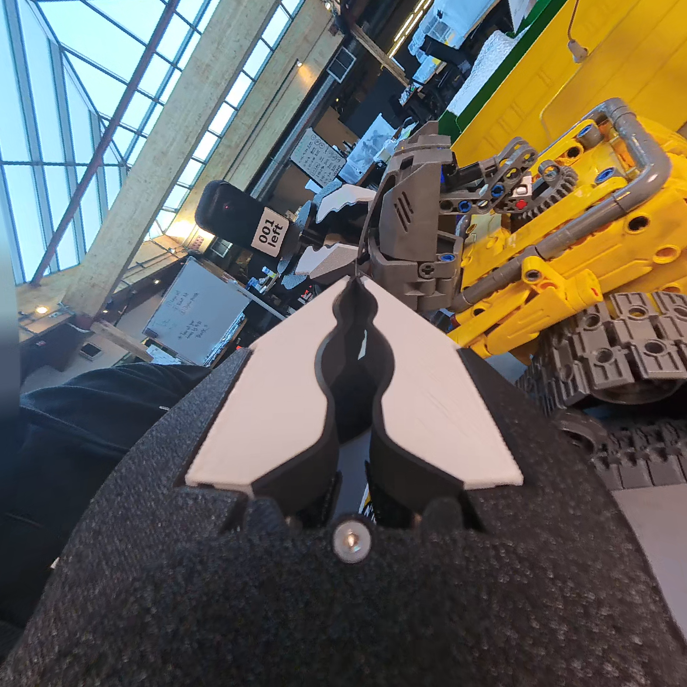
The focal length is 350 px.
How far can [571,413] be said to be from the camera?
16.7cm

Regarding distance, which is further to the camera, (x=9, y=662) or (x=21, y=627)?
(x=21, y=627)

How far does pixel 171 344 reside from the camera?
331.9 centimetres

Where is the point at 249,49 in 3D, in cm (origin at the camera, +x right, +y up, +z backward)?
(-118.3, 372.8, -416.0)

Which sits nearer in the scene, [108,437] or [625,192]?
[625,192]

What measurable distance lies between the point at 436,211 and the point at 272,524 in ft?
0.41

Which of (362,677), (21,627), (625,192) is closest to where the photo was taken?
(362,677)

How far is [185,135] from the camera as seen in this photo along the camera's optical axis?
179.55 inches

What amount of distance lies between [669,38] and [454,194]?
25.5cm

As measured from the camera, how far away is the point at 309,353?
9.4cm

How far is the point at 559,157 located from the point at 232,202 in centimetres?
24.6

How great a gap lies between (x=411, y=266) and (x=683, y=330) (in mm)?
95

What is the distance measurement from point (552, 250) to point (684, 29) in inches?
10.71

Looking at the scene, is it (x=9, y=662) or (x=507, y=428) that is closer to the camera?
(x=9, y=662)

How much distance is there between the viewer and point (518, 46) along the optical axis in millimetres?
484

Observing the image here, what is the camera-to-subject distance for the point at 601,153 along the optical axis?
132mm

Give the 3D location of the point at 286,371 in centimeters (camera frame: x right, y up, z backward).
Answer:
(-1.4, -0.6, -8.9)

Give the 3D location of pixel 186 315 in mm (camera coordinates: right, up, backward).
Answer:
(-1384, 275, -3168)

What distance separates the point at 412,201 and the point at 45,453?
363mm

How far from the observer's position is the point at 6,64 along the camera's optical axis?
4.25 metres

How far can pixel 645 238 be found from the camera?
0.367ft

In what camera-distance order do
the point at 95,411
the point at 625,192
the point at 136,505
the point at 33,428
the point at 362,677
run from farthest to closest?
the point at 95,411 → the point at 33,428 → the point at 625,192 → the point at 136,505 → the point at 362,677

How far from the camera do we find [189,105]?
4.41 meters
